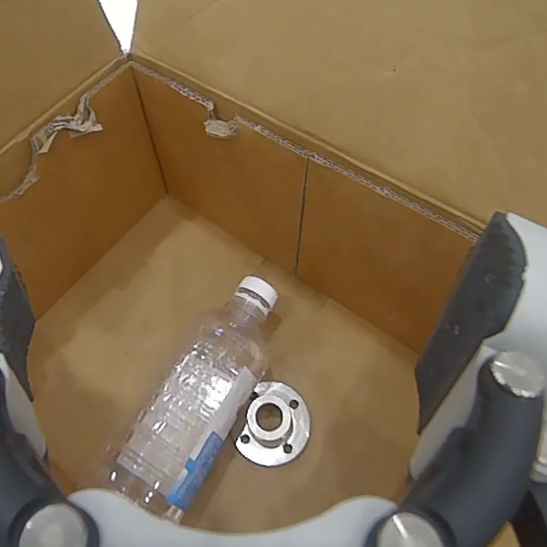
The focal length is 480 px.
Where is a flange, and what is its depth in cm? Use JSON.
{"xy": [273, 424], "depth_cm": 33.1}
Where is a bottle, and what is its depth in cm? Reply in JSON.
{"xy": [192, 421], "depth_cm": 29.6}
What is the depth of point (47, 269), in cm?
36.3
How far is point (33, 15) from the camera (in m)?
0.267
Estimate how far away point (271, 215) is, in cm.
33.9
